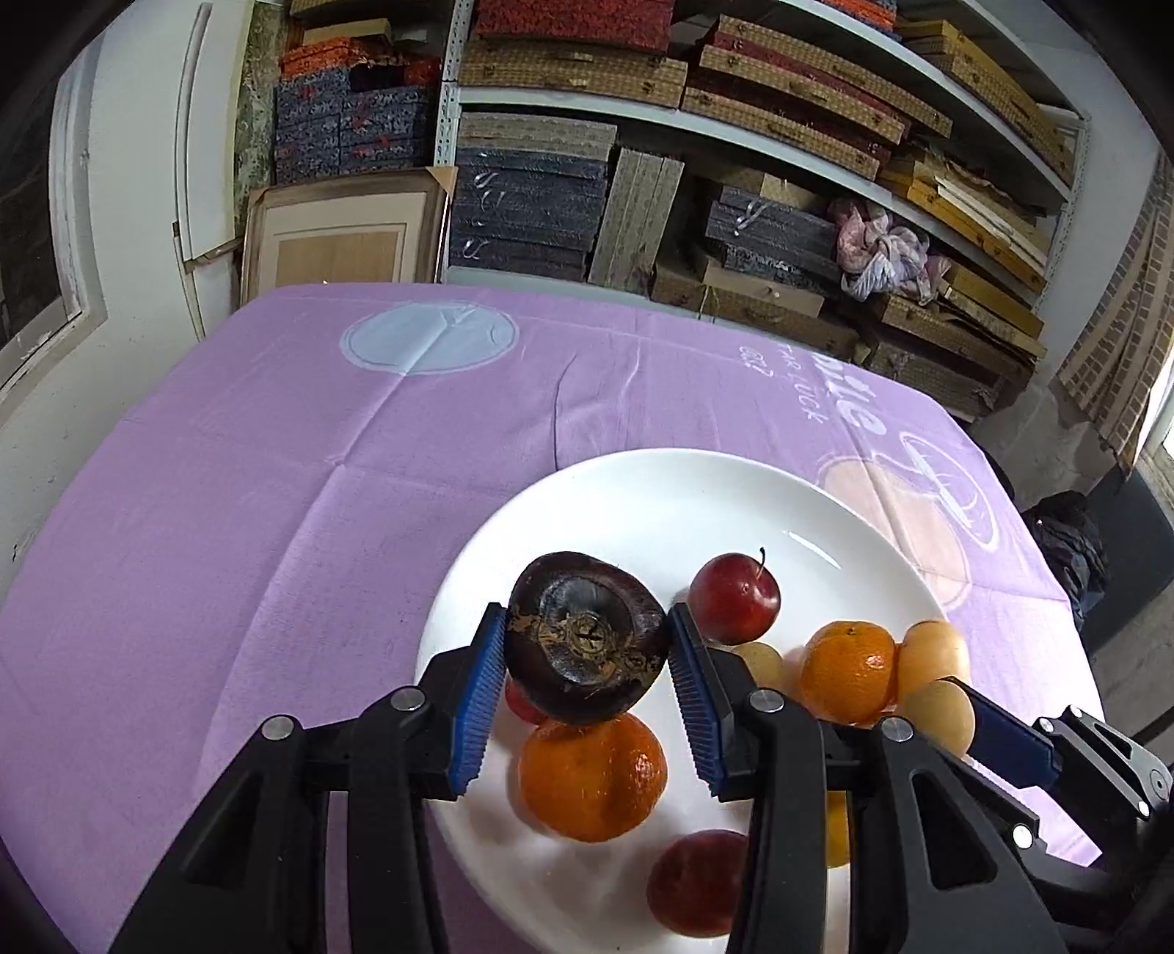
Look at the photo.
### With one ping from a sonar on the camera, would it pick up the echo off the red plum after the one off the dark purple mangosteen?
yes

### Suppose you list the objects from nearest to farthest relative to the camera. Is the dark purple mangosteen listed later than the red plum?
no

